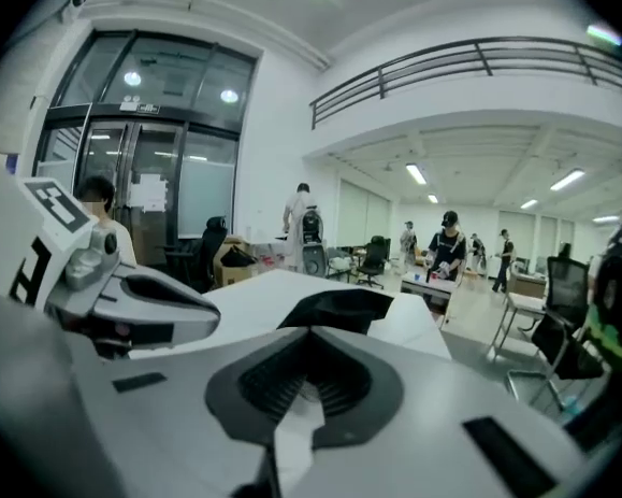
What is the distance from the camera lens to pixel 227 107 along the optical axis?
2.059m

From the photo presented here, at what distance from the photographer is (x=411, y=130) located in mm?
1815

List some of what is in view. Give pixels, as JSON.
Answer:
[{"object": "bag", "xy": [338, 308]}]

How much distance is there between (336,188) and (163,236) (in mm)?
3538

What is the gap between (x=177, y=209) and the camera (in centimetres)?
199.8

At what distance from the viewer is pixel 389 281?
12.537 feet

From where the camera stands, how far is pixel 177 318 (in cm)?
10.2

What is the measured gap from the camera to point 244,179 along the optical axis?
2.350m

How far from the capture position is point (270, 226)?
9.040 ft

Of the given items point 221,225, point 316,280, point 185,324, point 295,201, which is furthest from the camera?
point 295,201

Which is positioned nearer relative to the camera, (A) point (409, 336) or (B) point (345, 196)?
(A) point (409, 336)

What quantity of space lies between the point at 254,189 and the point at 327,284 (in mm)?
2321

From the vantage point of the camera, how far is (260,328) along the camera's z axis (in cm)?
37.3

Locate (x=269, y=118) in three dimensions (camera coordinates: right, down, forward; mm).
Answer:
(-741, -2286, 2340)

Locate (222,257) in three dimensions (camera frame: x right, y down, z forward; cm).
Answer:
(-109.0, 10.9, 186.4)

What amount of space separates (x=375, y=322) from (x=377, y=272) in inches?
117.21

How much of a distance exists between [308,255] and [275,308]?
1.586 meters

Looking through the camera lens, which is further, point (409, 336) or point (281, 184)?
point (281, 184)
